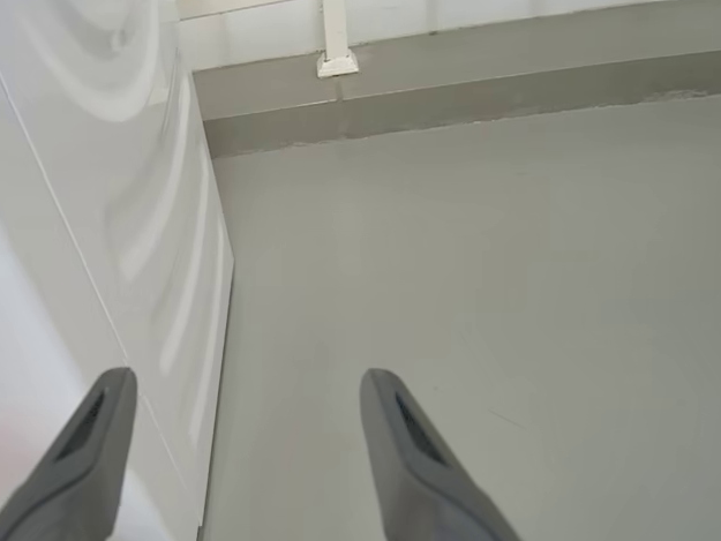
1. Which has the larger distance to the camera, the spot at (x=557, y=233) or the spot at (x=653, y=368)?
spot at (x=557, y=233)
2. In this picture, how far from the camera is the spot at (x=254, y=353), in centimeters? Number only.
68.4
3. What distance separates the spot at (x=249, y=533) from the camera, in centimeters? Number only.
49.5
4. Could you work out the distance between the spot at (x=249, y=533) and the spot at (x=557, y=233), in centimeters? Number only.
57.9
5. distance camera the spot at (x=268, y=15)
Report lengths in centimeters. Number only.
118.0
6. Does the spot at (x=543, y=38) appear deeper in the image than the spot at (x=260, y=298)?
yes
7. What's the distance between the spot at (x=268, y=15) and the spot at (x=260, y=298), in centimeters? Number only.
68.2
